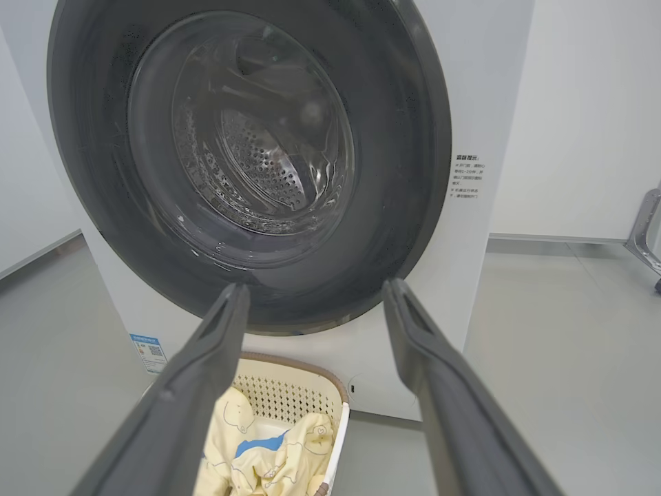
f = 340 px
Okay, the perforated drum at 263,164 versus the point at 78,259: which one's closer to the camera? The perforated drum at 263,164.
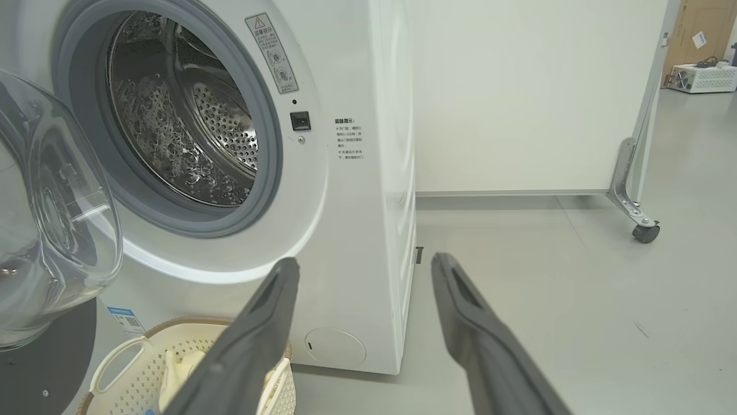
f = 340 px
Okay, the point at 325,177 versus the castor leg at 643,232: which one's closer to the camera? The point at 325,177.
